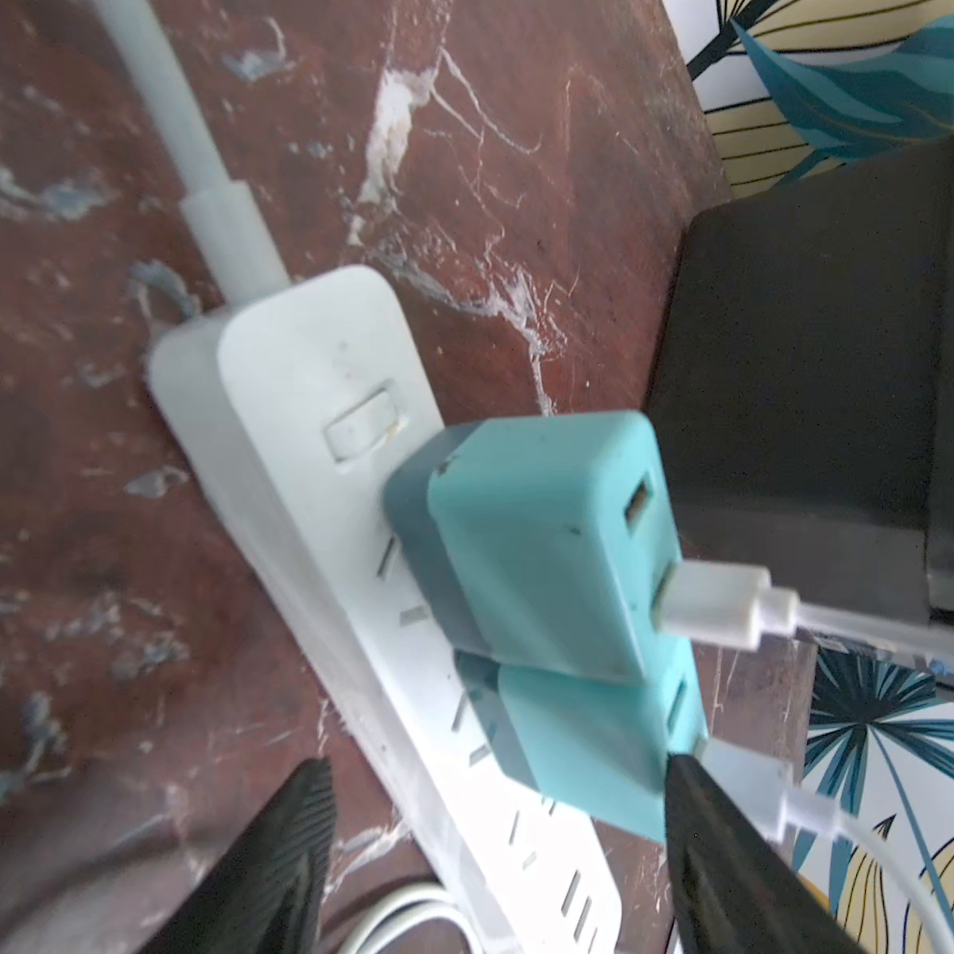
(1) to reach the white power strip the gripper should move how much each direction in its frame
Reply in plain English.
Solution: 1.3 inches to the left, 2.3 inches up and 0.9 inches forward, gripper frame.
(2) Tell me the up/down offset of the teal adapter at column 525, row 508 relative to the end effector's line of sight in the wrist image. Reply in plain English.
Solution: The teal adapter is 1.8 inches up.
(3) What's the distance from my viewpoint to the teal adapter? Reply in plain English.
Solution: Roughly 3.2 inches from the viewpoint.
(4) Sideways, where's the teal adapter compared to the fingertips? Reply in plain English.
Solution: Something like 0.2 inches to the right.
